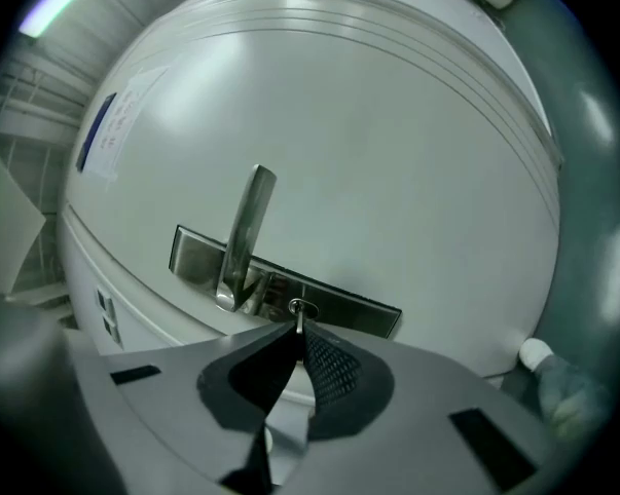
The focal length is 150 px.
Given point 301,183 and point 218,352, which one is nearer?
point 218,352

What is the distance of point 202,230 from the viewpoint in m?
0.176

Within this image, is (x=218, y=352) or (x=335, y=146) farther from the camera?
(x=335, y=146)

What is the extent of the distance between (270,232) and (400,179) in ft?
0.572

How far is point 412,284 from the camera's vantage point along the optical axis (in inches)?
7.15

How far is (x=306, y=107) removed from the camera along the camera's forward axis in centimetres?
16.6

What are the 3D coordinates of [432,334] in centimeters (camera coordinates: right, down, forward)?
(19.1, 13.5, 18.9)

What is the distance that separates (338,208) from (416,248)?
0.369 ft

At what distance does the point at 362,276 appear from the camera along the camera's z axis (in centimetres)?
17.9

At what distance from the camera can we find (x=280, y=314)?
176 mm

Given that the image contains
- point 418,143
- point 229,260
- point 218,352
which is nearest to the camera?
point 218,352

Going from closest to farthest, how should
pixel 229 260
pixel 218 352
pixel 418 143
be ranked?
pixel 218 352, pixel 229 260, pixel 418 143

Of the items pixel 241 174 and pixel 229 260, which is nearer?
pixel 229 260

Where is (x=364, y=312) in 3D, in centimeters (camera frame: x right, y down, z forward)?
(6.7, 8.0, 17.8)

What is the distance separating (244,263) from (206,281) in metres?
0.099

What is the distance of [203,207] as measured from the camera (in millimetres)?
175

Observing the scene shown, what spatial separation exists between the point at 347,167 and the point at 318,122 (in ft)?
0.239

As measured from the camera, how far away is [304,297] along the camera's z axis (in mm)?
175

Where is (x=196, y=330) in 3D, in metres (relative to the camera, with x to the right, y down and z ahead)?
(-0.187, 0.139, 0.206)

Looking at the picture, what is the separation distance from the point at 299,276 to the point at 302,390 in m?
0.228

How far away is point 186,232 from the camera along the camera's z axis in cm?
17.2

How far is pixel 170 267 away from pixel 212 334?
0.127m

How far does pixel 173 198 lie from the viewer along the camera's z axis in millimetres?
174
